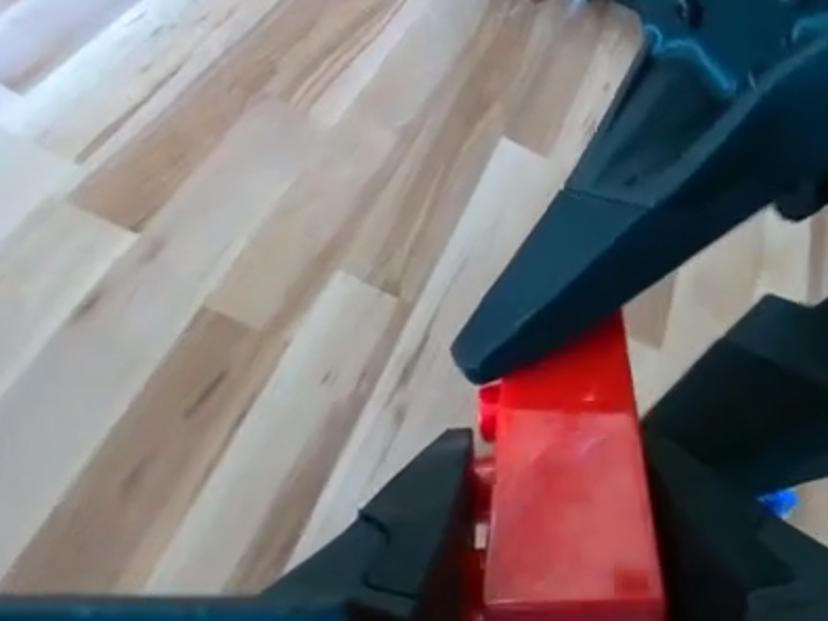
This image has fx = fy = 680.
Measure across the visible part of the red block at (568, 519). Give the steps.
Real size: about 1.9 cm
Opposite edges: (490, 522), (649, 517)
Size in the image = sqrt((649 - 490)^2 + (522 - 517)^2) = 159 px
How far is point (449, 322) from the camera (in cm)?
34.7
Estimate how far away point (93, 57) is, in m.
0.361
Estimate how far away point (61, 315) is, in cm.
29.2
